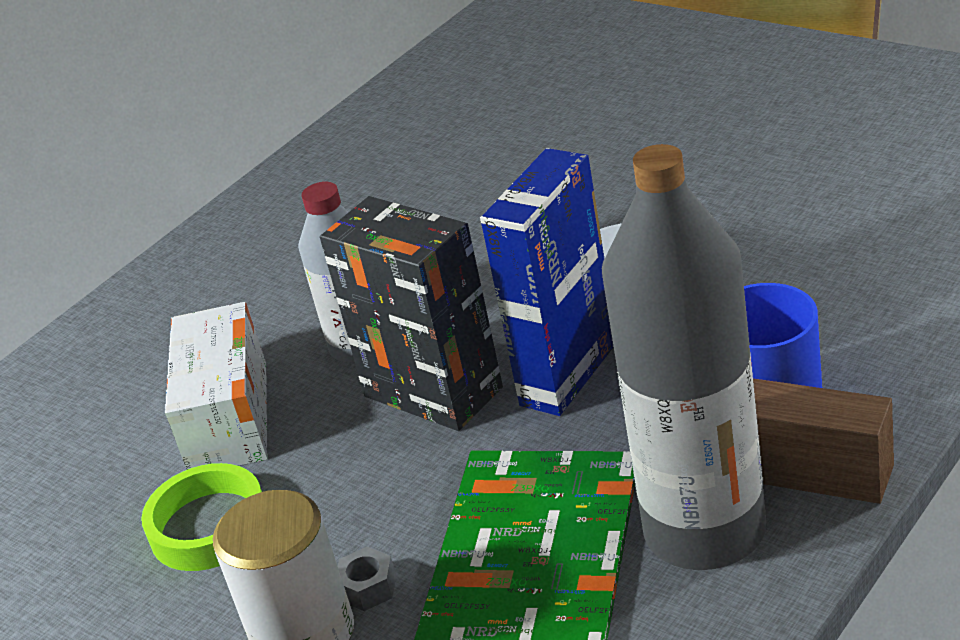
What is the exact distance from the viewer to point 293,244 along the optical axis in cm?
155.7

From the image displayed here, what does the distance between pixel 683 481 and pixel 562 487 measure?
14.7 centimetres

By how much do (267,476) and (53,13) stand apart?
2968 millimetres

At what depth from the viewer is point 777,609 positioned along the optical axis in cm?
108.8

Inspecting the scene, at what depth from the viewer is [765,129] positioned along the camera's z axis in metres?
1.57

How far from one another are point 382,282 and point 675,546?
30.2cm

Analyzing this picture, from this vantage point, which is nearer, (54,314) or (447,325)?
(447,325)

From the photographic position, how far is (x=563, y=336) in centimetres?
126.3

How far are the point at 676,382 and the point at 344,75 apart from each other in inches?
99.17

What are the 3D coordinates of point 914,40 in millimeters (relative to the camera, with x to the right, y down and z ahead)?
(844, -543, 3147)

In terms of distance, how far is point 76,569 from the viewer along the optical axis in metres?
1.24

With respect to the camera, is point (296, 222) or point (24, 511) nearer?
point (24, 511)

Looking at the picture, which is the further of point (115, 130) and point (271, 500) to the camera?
point (115, 130)

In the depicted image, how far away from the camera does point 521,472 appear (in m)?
1.23

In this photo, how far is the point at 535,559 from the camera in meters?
1.15

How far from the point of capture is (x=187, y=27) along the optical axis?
3.78 metres

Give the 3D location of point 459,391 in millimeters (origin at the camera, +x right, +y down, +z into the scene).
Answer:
(-16, 56, 1278)
